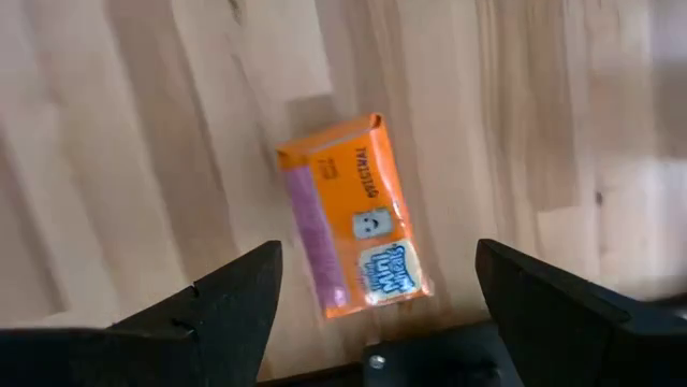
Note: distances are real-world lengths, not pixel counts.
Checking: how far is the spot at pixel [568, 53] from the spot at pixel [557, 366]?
About 240 millimeters.
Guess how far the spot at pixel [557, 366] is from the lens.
About 71 millimeters.
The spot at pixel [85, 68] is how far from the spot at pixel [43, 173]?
About 79 millimeters.
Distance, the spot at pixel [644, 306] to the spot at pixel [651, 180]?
About 258 millimeters.
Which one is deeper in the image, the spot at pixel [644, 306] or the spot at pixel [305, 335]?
The spot at pixel [305, 335].
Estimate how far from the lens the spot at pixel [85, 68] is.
About 228 millimeters.
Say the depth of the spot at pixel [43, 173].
About 238 millimeters.
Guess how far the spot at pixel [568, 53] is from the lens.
About 239 millimeters.
